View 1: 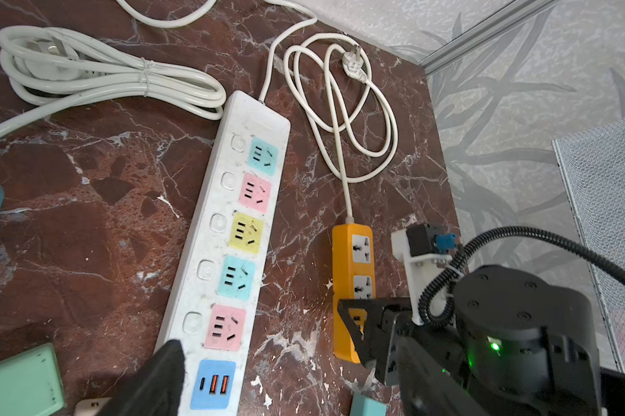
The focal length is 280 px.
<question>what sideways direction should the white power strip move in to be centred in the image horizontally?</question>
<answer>Right.</answer>
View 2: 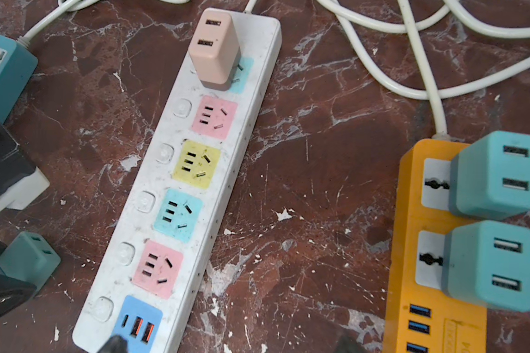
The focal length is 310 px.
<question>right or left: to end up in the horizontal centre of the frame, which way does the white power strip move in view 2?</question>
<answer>Right.</answer>
